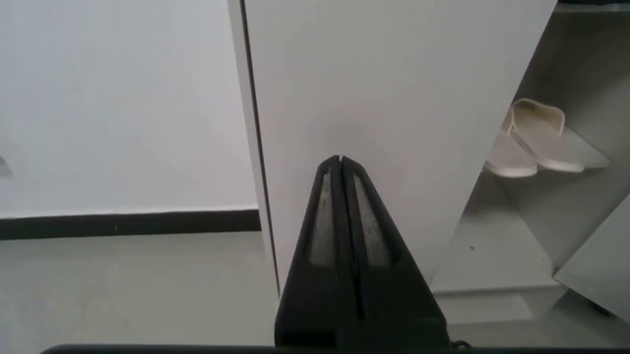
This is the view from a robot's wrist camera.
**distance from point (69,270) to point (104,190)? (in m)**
About 0.185 m

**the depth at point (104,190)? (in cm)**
About 64.2 cm

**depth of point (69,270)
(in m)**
About 0.655 m

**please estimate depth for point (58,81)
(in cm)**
About 49.9 cm

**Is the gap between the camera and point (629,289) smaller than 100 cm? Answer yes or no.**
Yes

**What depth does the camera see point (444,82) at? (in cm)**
About 25.8 cm

